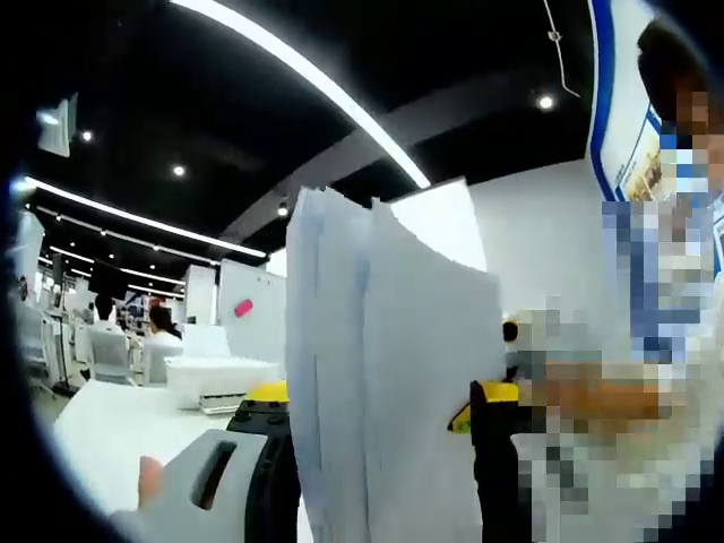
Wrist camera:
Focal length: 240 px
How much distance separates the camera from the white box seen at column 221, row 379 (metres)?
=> 0.61 meters.
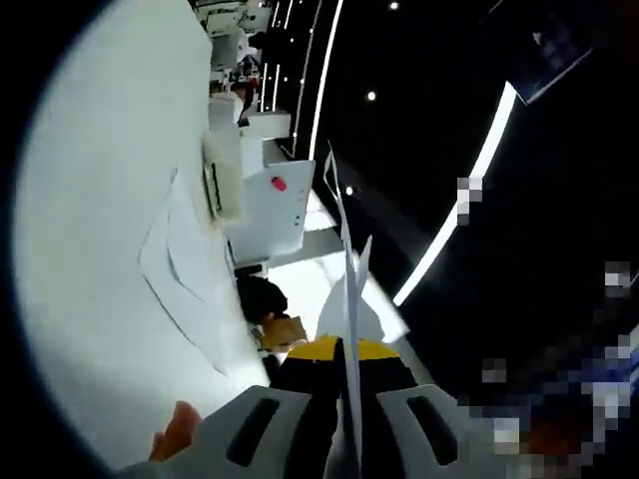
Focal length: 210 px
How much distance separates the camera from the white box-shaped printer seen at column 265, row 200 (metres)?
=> 1.30 meters.
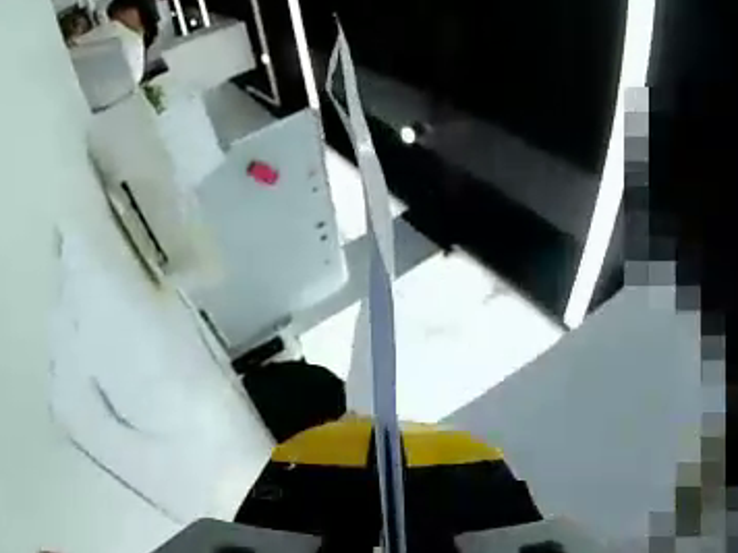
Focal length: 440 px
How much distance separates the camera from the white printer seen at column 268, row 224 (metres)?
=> 1.47 meters.
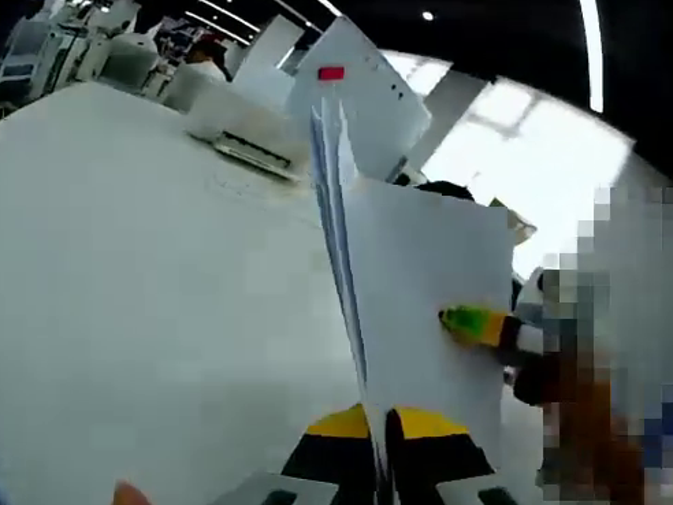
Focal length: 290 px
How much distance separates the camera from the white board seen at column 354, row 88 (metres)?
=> 1.14 meters.
